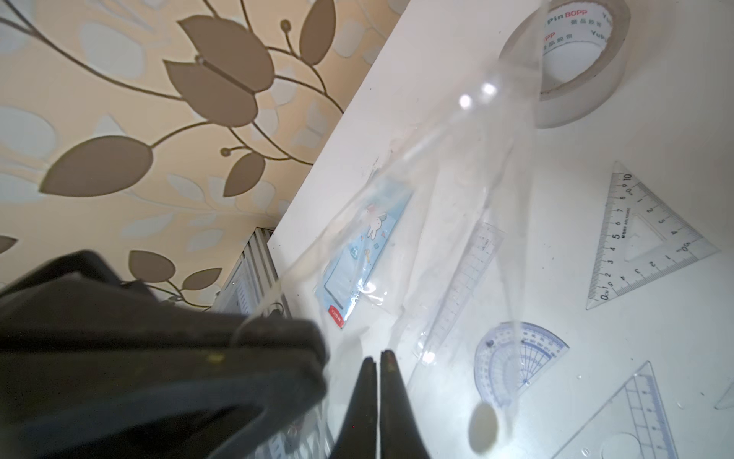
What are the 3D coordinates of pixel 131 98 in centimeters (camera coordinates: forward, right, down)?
(38.7, -36.6, -17.8)

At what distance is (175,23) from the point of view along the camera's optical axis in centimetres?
36.9

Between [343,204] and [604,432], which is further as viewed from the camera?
[343,204]

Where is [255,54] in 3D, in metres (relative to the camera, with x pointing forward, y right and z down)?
(0.436, -0.200, -0.269)

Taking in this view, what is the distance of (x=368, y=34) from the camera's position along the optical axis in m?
0.51

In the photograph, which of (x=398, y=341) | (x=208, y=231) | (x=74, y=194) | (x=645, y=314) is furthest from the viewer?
(x=208, y=231)

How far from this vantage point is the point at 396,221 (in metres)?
0.35

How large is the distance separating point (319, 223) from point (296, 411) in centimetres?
40.5

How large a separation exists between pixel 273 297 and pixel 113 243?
12.30 inches

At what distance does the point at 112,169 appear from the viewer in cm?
42.4

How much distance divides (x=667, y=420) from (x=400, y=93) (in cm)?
42.1

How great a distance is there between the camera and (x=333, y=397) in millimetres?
360

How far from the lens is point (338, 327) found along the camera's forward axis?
1.246ft

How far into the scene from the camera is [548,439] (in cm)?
20.5

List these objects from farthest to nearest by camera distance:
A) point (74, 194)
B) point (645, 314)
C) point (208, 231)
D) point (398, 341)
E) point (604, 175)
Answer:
point (208, 231)
point (74, 194)
point (398, 341)
point (604, 175)
point (645, 314)

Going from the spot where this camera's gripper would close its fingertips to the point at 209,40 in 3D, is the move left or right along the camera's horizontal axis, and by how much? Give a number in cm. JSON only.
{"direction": "left", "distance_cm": 25.4}

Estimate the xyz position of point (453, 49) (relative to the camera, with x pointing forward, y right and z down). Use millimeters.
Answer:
(353, 111, -224)

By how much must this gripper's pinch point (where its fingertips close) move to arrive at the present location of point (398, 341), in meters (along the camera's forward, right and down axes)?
(0.216, 0.031, 0.081)

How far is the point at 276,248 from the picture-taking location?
54.9cm

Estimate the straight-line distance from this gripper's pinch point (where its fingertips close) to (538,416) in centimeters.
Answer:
20.4

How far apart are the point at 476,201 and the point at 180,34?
474mm

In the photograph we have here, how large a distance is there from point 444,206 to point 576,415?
0.679ft

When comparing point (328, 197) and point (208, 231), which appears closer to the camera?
point (328, 197)

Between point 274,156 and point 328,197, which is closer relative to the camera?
point 328,197

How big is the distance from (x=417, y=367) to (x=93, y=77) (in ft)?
1.84

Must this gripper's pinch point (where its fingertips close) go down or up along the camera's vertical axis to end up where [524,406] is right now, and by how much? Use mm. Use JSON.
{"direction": "down", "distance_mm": 94}

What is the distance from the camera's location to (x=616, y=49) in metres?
0.19
